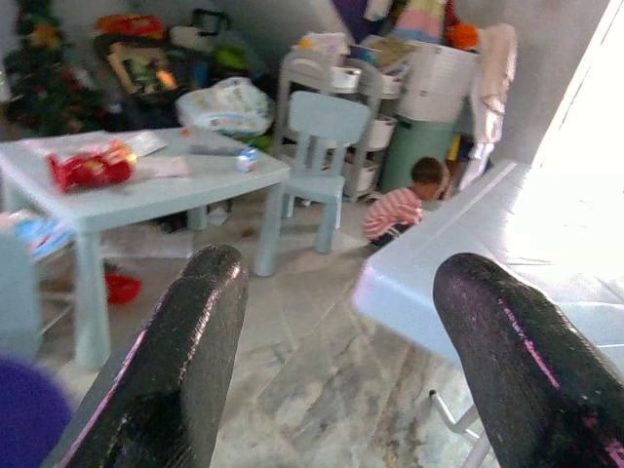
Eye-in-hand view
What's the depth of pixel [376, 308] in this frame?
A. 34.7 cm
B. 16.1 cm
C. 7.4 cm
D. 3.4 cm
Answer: A
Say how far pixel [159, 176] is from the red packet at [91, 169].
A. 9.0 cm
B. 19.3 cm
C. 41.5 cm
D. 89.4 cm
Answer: B
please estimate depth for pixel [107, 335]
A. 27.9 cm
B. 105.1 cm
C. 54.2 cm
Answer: B
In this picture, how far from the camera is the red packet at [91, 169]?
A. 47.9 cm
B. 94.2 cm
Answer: B
